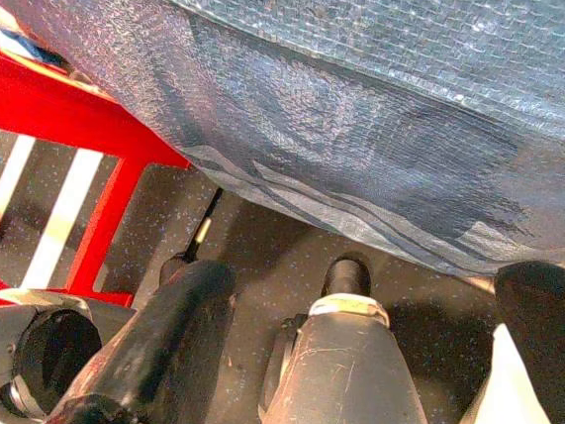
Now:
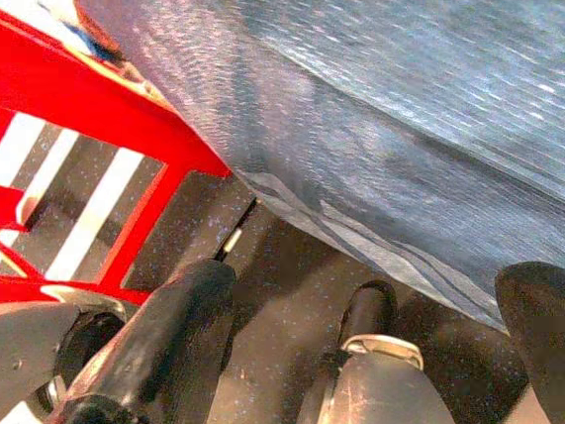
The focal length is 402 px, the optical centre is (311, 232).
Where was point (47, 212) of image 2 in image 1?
[11, 226]
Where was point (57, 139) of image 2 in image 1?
[12, 150]
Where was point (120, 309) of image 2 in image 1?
[83, 306]
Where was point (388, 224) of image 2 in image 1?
[316, 173]
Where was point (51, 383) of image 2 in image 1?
[13, 384]
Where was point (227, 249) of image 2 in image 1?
[199, 239]
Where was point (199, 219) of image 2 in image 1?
[167, 213]
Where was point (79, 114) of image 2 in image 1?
[14, 113]
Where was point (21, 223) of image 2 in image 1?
out of view
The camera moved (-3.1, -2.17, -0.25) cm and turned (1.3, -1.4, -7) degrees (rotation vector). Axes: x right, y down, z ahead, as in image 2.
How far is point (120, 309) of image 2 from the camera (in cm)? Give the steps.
Match in image 1: (83, 306)
Lens distortion: small
Corrected for the turn = (83, 306) rotated by (-1.3, 1.4, 7) degrees = (87, 287)
Shift in x = 87 - 120 = -33 px
Pixels from centre = 87 - 311 = -224 px
Depth = (focal length · move right - pixels from centre · move ahead) / shift = (402 · (-3.1) - (-224) · (-0.25)) / (-33) = (-1246.2 - 56) / (-33) = -1302.2 / (-33) = 39.5 cm
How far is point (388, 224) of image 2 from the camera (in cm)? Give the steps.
Match in image 1: (316, 173)
Lens distortion: small
Corrected for the turn = (316, 173) rotated by (-1.3, 1.4, 7) degrees = (332, 184)
Shift in x = 332 - 388 = -56 px
Pixels from centre = 332 - 311 = 21 px
Depth = (focal length · move right - pixels from centre · move ahead) / shift = (402 · (-3.1) - 21 · (-0.25)) / (-56) = (-1246.2 - (-5.25)) / (-56) = -1240.95 / (-56) = 22.2 cm
